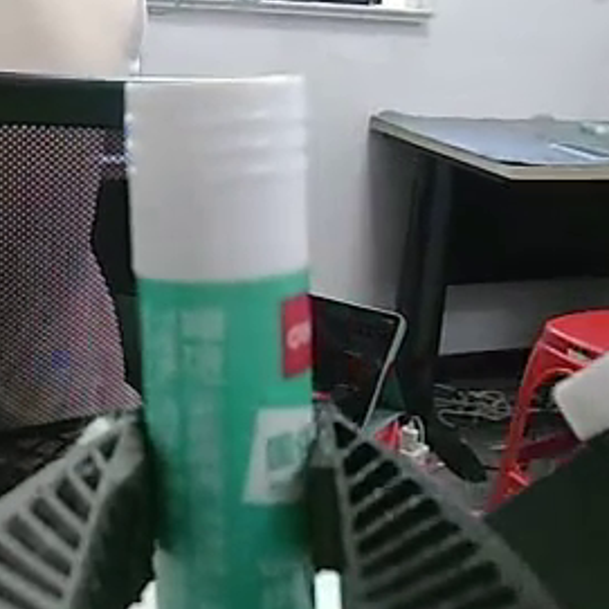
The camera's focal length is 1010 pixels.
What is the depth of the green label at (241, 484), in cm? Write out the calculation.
Physical size ≈ 1.6 cm
Endpoints: (161, 487), (302, 482)
Size in pixels = sqrt((302 - 161)^2 + (487 - 482)^2) = 141 px
Depth = focal length * physical size / size in pixels = 1010 * 1.6 / 141 = 11.5 cm
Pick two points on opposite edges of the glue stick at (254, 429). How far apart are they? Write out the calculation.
Physical size ≈ 1.9 cm
Endpoints: (150, 433), (311, 428)
Size in pixels = sqrt((311 - 150)^2 + (433 - 428)^2) = 161 px
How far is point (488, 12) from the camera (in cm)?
236.7
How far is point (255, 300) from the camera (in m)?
0.111
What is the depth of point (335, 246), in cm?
238.5
